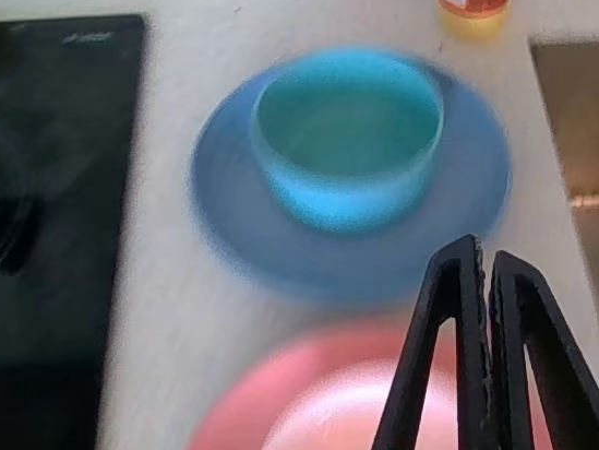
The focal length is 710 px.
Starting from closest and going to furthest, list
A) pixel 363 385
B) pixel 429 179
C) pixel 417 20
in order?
pixel 363 385, pixel 429 179, pixel 417 20

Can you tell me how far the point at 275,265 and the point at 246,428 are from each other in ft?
0.335

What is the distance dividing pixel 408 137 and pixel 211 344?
0.177 meters

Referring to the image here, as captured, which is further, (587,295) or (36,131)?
(36,131)

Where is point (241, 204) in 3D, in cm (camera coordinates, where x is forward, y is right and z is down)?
(45.0, -3.3, -1.2)

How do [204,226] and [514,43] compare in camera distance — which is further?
[514,43]

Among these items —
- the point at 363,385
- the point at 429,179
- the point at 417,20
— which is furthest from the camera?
the point at 417,20

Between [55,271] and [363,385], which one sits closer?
[363,385]

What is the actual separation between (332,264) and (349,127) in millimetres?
105

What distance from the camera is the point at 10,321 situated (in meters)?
0.432

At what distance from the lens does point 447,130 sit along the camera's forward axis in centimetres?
46.6

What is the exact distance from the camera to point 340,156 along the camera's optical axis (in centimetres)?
47.6

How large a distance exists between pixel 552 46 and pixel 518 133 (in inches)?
4.54

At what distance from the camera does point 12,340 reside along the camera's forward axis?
42.5cm

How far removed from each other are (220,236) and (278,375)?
93 mm

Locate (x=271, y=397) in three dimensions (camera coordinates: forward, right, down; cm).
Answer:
(36.9, -1.4, 8.9)

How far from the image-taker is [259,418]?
363 millimetres

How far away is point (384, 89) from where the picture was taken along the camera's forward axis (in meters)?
0.465

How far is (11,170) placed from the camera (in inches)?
19.55

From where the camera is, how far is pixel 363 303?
1.316ft

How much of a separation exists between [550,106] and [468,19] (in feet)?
0.426

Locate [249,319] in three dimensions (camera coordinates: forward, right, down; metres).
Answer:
(0.417, -0.027, 0.055)

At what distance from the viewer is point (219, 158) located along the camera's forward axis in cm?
46.0
